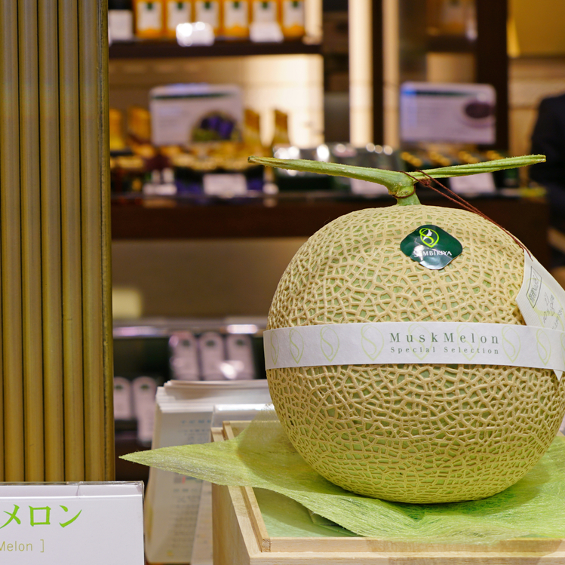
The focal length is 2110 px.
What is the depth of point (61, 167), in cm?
116.1
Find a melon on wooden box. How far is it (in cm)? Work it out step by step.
Position in the image: (414, 351)
Endpoints: (342, 165), (471, 498)
Span in the image = sqrt((471 - 342)**2 + (498 - 165)**2) = 357 px
Physical span ~ 16.2 cm
Depth = focal length * physical span / span in the image = 2110 * 16.2 / 357 = 95.7 cm
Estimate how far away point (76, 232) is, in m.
1.16
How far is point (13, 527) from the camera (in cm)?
99.1
